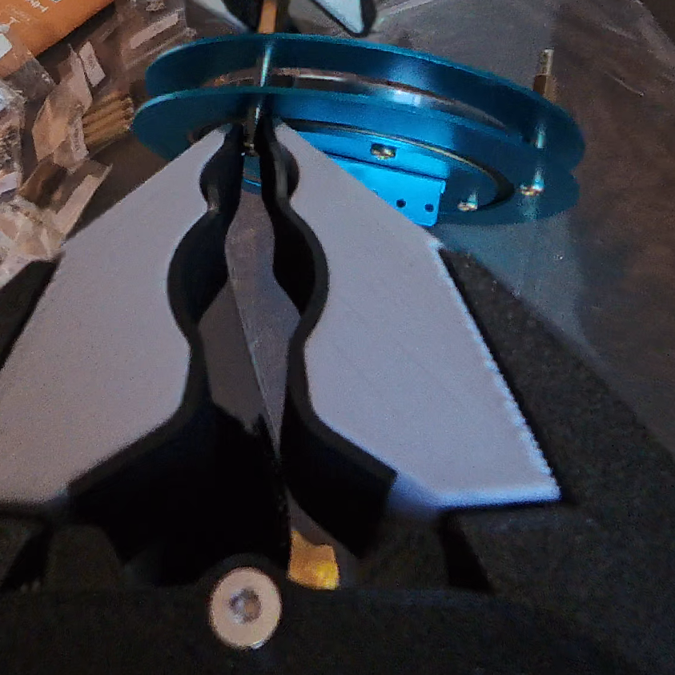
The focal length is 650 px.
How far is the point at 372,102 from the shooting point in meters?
0.123

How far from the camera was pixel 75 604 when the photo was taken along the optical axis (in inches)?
2.19

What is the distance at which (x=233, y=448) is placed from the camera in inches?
9.91

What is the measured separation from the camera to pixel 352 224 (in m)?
0.101

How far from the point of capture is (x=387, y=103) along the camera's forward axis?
0.123 meters

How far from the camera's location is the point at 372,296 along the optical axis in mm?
90

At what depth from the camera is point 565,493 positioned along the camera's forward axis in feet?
0.239

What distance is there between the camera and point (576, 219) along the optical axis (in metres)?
0.209
